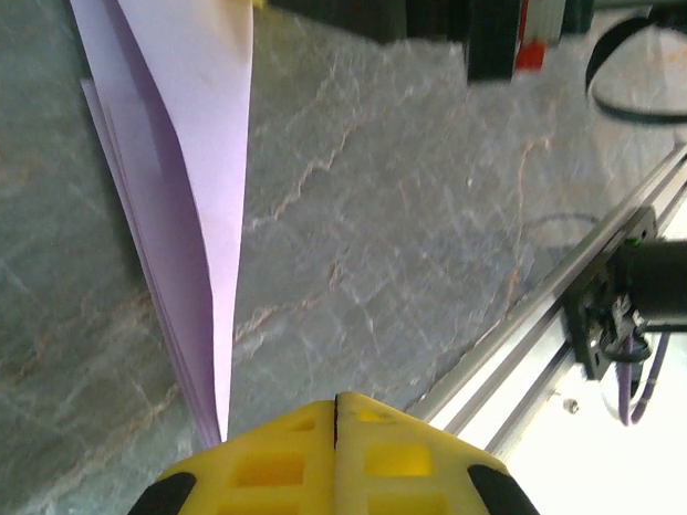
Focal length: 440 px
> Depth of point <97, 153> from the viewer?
10.7 cm, roughly.
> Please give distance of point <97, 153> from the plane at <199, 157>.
I get 2.6 cm.
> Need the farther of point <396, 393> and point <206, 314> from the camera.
Point <396, 393> is the more distant one.
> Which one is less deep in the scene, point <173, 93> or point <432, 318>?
That would be point <173, 93>.
